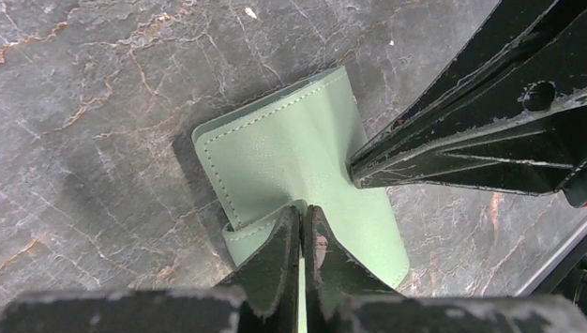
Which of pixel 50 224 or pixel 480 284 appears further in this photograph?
pixel 480 284

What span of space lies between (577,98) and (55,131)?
0.509ft

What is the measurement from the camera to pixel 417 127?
14.3 centimetres

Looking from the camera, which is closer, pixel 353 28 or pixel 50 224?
pixel 50 224

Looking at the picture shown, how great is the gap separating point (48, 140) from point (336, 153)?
0.340 feet

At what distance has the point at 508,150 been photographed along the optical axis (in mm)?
142

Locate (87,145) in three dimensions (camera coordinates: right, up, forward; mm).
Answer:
(-70, 7, 141)

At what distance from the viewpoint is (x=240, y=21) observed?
6.51 inches

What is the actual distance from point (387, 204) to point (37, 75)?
0.147 metres

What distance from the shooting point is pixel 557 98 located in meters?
0.105

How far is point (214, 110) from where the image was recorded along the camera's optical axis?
0.163 meters

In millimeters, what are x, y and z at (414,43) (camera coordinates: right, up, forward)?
(66, 66, 216)

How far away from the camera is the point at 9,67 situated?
0.420 ft

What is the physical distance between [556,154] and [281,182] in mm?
98

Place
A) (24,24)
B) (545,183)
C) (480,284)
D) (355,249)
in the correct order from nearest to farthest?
(24,24) < (545,183) < (355,249) < (480,284)

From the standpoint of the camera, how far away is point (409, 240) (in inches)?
8.87

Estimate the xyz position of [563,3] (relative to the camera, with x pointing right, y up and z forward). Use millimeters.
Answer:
(72, 44, 105)

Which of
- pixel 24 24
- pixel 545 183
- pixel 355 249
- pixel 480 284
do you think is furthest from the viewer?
pixel 480 284

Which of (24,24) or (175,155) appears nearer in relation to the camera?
(24,24)

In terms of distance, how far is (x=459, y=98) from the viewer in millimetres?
133

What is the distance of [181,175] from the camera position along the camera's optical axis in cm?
15.8

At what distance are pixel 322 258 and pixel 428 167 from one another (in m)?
0.080

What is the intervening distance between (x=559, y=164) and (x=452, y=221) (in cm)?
11.3
